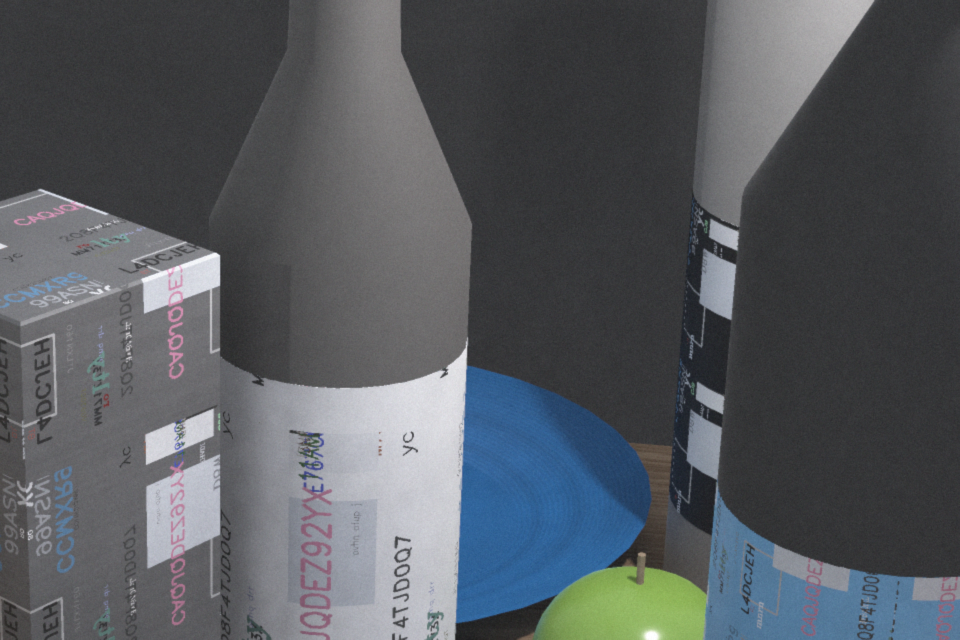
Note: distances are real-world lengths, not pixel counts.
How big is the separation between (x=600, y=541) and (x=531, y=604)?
35 mm

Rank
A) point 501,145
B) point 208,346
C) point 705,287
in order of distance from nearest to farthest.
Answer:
point 208,346 → point 705,287 → point 501,145

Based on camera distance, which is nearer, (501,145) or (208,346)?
(208,346)

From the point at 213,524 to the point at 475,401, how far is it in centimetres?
32.9

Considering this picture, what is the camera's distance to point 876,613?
0.58 metres

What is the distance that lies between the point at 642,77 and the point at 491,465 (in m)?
0.38

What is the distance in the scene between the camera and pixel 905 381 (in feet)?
1.84

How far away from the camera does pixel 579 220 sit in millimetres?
1320

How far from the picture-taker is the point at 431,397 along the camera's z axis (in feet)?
2.28

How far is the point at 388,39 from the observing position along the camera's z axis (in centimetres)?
67.0

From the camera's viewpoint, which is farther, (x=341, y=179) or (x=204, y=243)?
(x=204, y=243)

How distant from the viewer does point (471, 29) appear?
1.29 m

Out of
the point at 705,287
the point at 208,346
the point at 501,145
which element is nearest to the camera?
the point at 208,346

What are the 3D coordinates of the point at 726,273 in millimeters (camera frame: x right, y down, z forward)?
(82, -16, 808)

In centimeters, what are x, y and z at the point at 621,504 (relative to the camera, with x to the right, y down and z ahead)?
(5.3, 7.0, 91.3)

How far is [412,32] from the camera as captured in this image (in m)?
1.29

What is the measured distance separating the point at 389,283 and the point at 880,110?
167 millimetres

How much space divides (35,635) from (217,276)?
4.20 inches

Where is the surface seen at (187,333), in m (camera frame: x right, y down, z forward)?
(-0.079, 0.004, 0.650)

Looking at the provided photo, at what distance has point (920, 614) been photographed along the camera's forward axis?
583mm

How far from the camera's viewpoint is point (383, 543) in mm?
702

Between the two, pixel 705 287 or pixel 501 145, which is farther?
pixel 501 145
